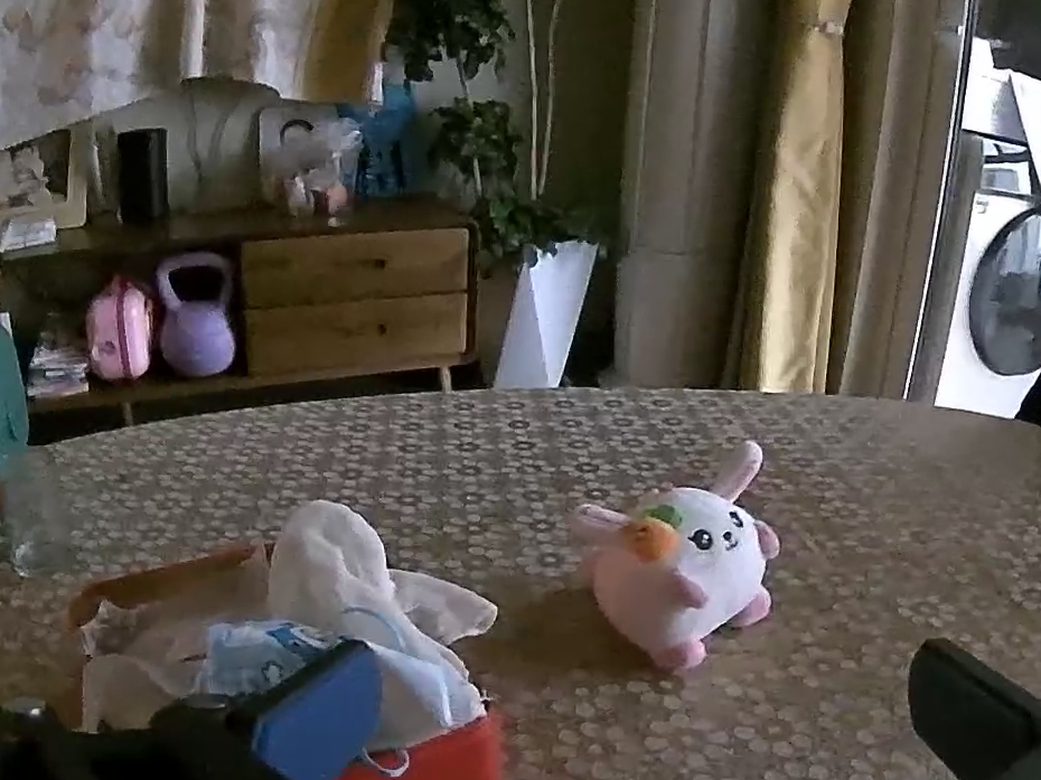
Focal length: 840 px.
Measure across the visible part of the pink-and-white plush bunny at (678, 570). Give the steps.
Actual size ≈ 11.4 cm
Endpoints: (596, 603), (776, 533)
Size in the image = sqrt((776 - 596)^2 + (603 - 533)^2) = 193 px
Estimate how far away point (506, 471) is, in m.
0.675
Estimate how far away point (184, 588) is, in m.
0.406
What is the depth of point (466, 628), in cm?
37.8
